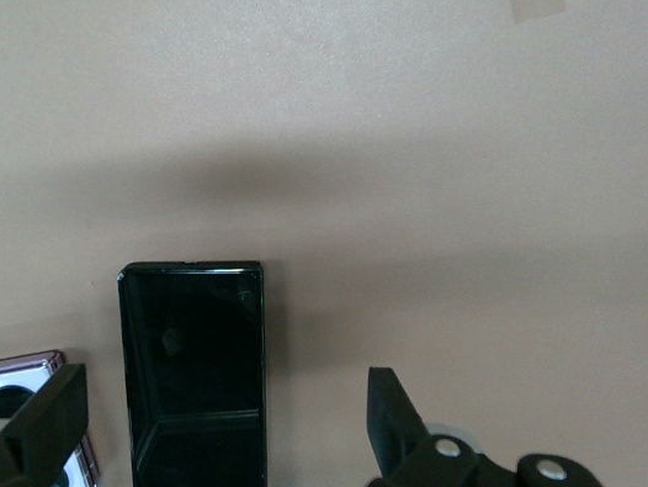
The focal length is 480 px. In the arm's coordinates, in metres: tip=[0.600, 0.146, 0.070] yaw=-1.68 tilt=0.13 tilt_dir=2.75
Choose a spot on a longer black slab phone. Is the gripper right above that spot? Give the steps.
Longer black slab phone: at (190, 315)
Where the gripper would land: (242, 296)
Error right in the image ≈ -0.025 m
Error up in the image ≈ -0.009 m
Image right, in the arm's axes = (cos(yaw), sin(yaw)) = (cos(-1.68), sin(-1.68)) = (-0.109, -0.994)
Image up, in the arm's axes = (-sin(yaw), cos(yaw)) = (0.994, -0.109)
Move = error right × image right + error up × image up = -0.025 × (-0.109, -0.994) + (-0.009) × (0.994, -0.109) = (-0.006, 0.026) m
Target = tip + move = (0.600, 0.146) + (-0.006, 0.026) = (0.594, 0.172) m
Distance to move = √((-0.006)² + 0.026²) = 0.027 m
Lined up (within 0.02 m)? 0.027 ≥ 0.02, so no
